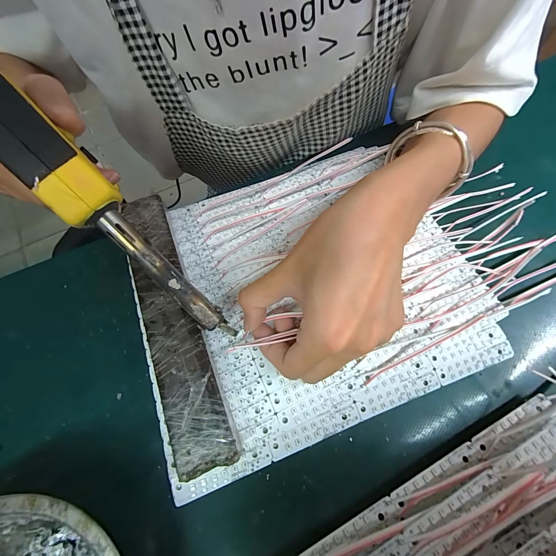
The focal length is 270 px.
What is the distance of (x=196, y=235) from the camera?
0.729 feet

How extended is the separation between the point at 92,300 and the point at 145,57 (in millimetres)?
174

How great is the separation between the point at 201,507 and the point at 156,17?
289mm

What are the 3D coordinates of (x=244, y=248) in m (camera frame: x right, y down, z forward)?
(-0.027, -0.023, 0.218)

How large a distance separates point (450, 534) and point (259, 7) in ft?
0.963

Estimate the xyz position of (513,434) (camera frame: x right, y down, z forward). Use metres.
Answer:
(0.142, 0.094, 0.164)

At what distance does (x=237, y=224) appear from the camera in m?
0.226

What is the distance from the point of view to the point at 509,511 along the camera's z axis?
0.139 metres

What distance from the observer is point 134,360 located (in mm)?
191

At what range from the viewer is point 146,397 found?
0.597 feet

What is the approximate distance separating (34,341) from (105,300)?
5.4 cm

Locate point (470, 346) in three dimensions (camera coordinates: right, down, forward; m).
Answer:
(0.136, 0.049, 0.191)

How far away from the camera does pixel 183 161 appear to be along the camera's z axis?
0.906ft

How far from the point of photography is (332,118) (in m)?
0.222

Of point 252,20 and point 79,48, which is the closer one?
point 252,20

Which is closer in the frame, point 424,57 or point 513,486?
point 513,486

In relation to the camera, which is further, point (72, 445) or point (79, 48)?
point (79, 48)

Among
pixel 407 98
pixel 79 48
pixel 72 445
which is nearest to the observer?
pixel 72 445

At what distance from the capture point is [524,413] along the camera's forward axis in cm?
17.0

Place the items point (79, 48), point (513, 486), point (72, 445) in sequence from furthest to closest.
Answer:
point (79, 48) → point (72, 445) → point (513, 486)

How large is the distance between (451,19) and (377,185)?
150 millimetres

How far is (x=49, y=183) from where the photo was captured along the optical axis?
12.4 centimetres

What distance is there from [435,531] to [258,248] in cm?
19.7
